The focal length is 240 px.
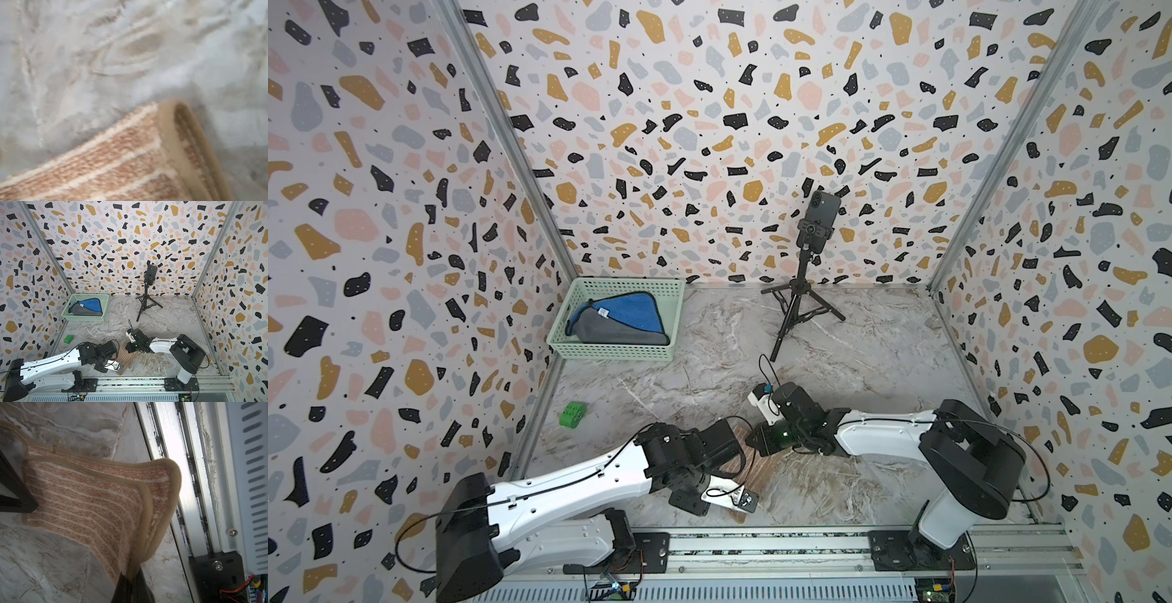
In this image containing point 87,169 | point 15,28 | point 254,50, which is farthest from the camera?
point 15,28

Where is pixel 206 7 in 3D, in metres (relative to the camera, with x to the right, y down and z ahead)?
(0.033, -0.040, 0.116)

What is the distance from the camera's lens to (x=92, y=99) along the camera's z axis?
0.147 m

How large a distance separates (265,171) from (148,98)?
5.9 centimetres

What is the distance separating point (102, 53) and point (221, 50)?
0.225 feet

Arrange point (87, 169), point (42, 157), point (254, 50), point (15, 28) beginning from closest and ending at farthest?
point (254, 50), point (87, 169), point (42, 157), point (15, 28)

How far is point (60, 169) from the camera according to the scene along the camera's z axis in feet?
0.441

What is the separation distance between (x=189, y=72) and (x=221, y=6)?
0.031 m

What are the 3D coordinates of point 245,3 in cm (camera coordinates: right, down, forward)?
(4.7, -3.9, 10.8)

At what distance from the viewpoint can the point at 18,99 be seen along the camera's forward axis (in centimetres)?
18.7

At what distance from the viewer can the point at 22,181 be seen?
14.0cm

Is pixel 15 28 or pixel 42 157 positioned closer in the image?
pixel 42 157

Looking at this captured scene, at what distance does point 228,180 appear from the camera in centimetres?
10.4

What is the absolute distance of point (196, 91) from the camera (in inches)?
4.53

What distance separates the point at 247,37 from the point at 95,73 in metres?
0.083

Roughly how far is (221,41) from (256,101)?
0.029 meters

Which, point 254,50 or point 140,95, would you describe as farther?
point 140,95

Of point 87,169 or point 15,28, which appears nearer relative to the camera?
point 87,169

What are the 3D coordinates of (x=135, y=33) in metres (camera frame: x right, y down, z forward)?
(0.000, -0.034, 0.136)

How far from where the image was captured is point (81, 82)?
0.503ft

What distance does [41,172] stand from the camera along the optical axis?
0.451 feet

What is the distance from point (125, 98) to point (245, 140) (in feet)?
0.204

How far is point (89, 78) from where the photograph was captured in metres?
0.151
